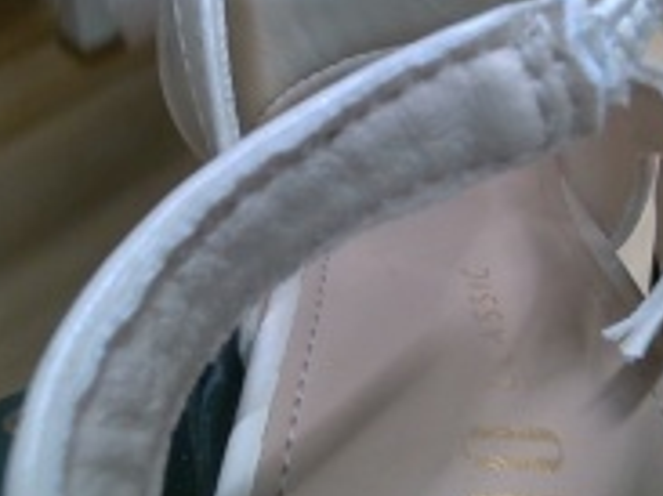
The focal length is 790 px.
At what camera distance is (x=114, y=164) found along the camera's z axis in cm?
24.0

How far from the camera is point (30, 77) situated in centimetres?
24.9

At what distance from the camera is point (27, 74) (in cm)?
25.0

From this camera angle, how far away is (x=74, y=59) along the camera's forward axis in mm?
255

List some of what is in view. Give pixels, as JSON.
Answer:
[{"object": "ankle strap", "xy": [461, 121]}]

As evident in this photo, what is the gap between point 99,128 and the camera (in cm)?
24.7

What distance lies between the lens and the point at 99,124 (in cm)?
24.8

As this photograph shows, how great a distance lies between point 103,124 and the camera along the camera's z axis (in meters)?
0.248
